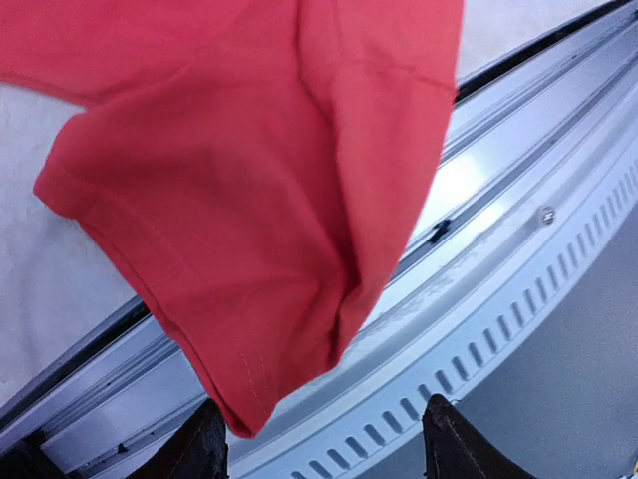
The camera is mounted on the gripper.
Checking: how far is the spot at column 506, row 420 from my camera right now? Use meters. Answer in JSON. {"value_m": 0.170}
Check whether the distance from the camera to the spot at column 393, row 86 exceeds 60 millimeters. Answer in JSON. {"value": true}
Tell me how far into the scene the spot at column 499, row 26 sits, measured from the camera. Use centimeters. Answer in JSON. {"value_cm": 15.6}
